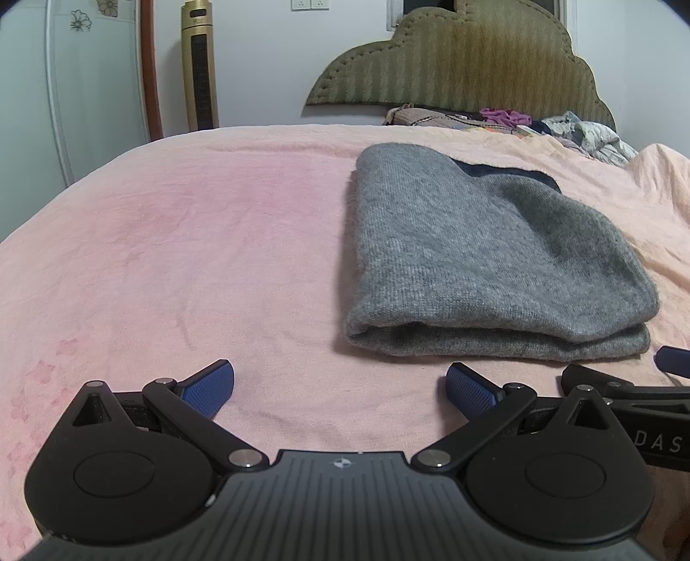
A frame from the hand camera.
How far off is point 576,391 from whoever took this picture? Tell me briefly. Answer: Estimated at 77 mm.
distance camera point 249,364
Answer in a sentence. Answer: The camera is 143 mm from point 249,364.
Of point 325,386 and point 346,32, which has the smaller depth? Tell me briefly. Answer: Going with point 325,386.
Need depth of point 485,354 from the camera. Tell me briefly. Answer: Maybe 132 mm.
